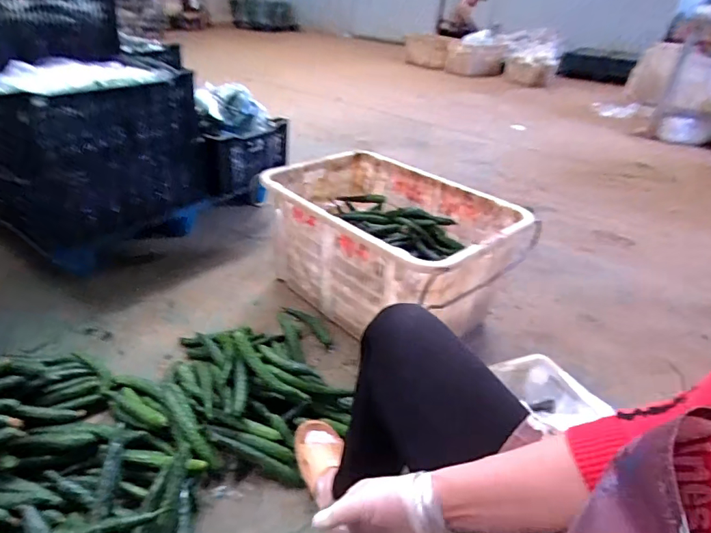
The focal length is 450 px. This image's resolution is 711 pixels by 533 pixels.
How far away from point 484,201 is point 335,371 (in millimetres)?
615

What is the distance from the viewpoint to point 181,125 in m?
1.350

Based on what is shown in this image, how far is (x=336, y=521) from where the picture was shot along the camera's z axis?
0.443 meters

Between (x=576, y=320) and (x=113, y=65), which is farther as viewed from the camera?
(x=576, y=320)

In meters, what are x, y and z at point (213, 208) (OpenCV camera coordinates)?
(-0.529, -0.214, 1.618)

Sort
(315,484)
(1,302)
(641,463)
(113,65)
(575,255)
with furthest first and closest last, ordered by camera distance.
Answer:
(575,255)
(113,65)
(1,302)
(315,484)
(641,463)

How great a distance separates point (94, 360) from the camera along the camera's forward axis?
1.073m

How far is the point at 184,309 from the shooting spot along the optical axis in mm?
1266

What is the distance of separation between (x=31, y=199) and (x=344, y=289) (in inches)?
33.77

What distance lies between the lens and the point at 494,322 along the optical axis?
1368 millimetres

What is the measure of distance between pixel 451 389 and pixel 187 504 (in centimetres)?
53.3

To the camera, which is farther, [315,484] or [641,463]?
[315,484]

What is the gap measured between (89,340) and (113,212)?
395 millimetres

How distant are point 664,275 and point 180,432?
1634 mm

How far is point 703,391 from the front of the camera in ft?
1.222

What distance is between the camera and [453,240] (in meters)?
1.326

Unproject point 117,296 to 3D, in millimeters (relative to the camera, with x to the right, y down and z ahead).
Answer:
(-708, 91, 1274)

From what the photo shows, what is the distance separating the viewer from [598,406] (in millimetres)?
924

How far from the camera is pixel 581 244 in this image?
1780mm

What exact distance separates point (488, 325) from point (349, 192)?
61.5 centimetres

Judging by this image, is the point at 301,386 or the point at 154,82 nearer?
the point at 301,386

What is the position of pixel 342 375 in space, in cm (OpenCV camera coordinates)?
(-3.7, 27.3, 112.3)

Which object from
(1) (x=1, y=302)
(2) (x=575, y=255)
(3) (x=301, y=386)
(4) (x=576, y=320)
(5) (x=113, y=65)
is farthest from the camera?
(2) (x=575, y=255)
